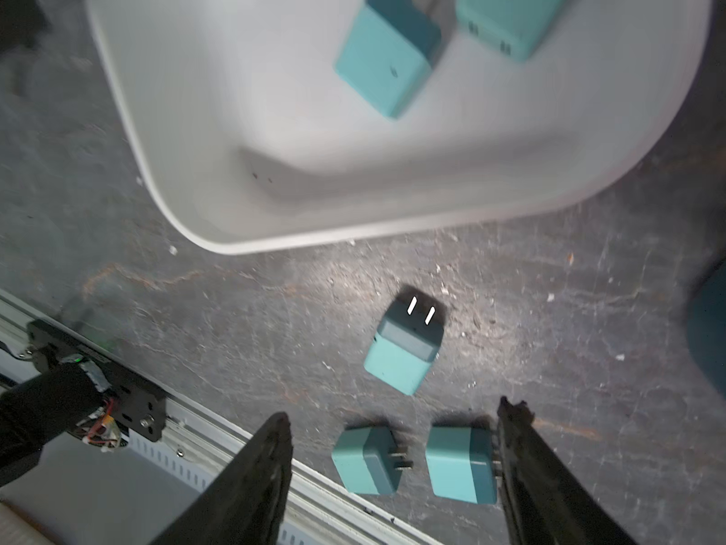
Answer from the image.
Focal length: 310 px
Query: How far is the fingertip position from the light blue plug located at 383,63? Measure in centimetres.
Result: 16.3 cm
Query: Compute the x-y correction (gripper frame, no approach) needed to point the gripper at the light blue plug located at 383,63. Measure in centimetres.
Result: left 0.6 cm, then up 10.6 cm
